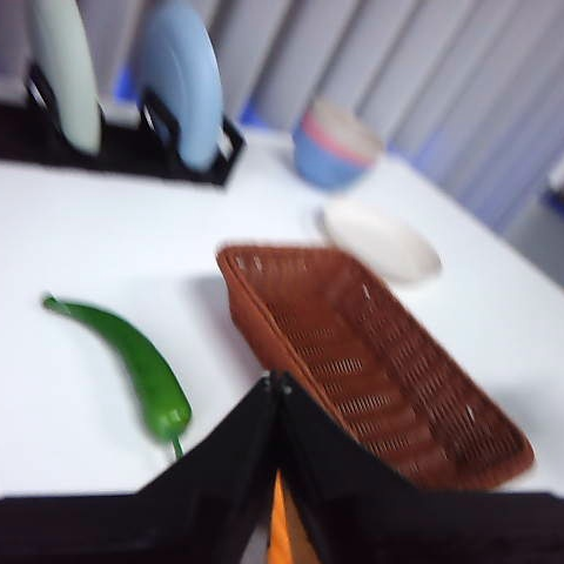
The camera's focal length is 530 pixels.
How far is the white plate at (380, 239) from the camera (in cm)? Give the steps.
True size ≈ 19.2 cm
Edges: (326, 203), (432, 277)
Size in pixels = √((432 − 326)² + (277 − 203)²) = 129 px
Distance from the camera = focal length × true size ÷ size in pixels = 530 × 19.2 ÷ 129 = 78.9 cm
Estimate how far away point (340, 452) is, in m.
0.090
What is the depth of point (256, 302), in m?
0.440
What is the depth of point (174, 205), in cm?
64.3
